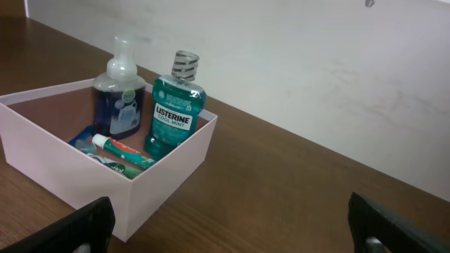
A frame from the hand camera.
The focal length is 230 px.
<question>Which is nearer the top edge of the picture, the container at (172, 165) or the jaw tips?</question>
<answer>The container at (172, 165).</answer>
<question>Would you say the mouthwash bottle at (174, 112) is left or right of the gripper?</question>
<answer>left</answer>
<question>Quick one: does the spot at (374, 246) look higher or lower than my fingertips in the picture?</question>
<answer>Lower.</answer>
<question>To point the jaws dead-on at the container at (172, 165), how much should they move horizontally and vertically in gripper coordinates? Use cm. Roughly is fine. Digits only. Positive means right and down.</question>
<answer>(-6, 8)</answer>
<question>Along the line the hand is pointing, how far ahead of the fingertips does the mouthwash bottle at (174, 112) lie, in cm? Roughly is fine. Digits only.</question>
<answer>23</answer>
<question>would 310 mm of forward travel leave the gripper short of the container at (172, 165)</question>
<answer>No.</answer>
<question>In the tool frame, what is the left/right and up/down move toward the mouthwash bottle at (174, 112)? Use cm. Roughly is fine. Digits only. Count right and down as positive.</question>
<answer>(-7, 5)</answer>
